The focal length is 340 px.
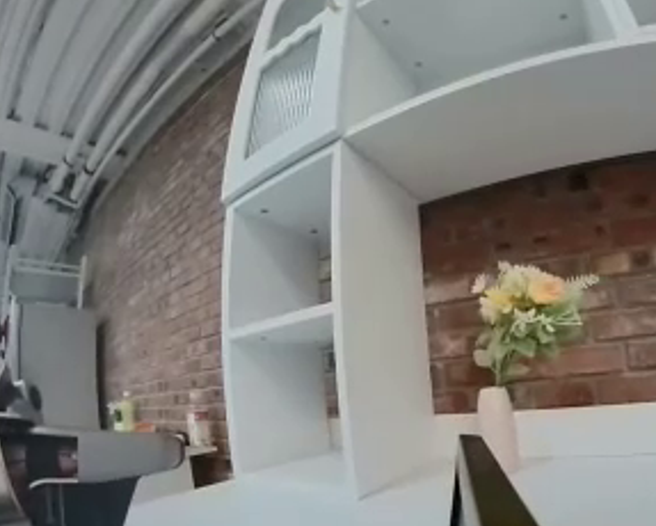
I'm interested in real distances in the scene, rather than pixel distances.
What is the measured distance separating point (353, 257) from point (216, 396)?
3.048ft

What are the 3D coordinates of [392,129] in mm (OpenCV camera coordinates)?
(79, -190, 498)

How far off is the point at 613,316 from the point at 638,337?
5.8 centimetres

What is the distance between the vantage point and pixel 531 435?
0.417m

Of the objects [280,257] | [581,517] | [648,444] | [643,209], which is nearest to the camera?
[581,517]

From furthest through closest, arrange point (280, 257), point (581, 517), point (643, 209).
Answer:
point (280, 257), point (643, 209), point (581, 517)

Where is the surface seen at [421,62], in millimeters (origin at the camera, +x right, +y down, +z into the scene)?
(165, -438, 726)

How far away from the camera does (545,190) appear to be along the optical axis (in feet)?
1.920

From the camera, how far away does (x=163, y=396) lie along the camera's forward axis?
148.8cm

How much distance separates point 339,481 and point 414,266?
1.237 ft

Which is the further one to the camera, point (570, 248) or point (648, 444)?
point (570, 248)

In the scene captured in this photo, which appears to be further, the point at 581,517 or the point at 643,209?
the point at 643,209

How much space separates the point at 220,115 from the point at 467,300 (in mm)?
1439

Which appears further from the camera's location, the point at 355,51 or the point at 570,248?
the point at 355,51

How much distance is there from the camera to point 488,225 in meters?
0.650

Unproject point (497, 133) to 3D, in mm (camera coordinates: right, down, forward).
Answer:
(227, -202, 471)

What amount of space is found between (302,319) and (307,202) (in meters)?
0.263

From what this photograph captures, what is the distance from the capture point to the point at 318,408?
2.312 feet

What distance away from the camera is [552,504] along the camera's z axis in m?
0.233

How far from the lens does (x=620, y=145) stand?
0.420 meters

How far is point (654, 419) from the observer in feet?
0.949

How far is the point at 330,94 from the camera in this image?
21.85 inches

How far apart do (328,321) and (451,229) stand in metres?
0.357
